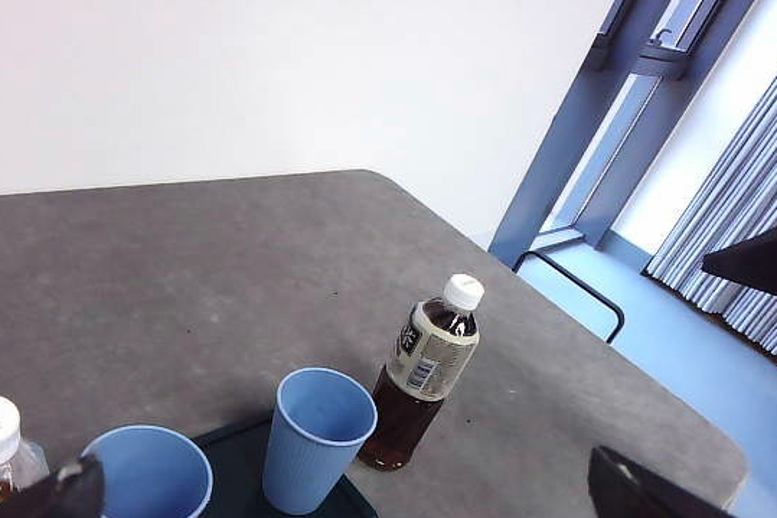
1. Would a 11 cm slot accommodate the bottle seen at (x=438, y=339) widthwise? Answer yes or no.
yes
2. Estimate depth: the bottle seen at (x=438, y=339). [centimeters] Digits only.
55.3
